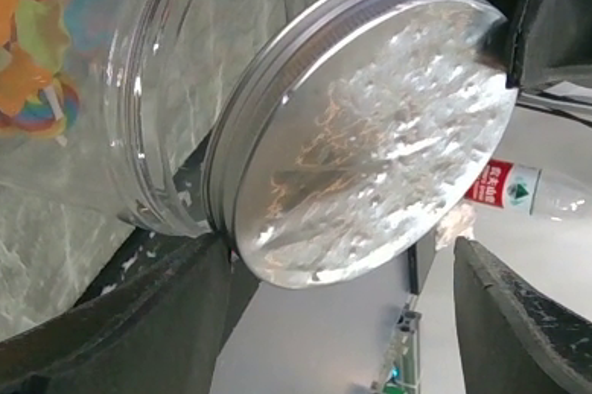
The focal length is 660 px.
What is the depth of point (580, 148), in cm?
87.3
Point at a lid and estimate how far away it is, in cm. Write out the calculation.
Pixel: (366, 116)
Edge pixels: (237, 248), (483, 2)
Size in pixels = √((483 - 237)² + (248 - 2)²) = 348 px
Real size ≈ 7.4 cm
Depth = focal length · real size / size in pixels = 660 · 7.4 / 348 = 14.0 cm
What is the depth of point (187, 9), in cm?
14.0
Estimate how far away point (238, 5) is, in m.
0.156
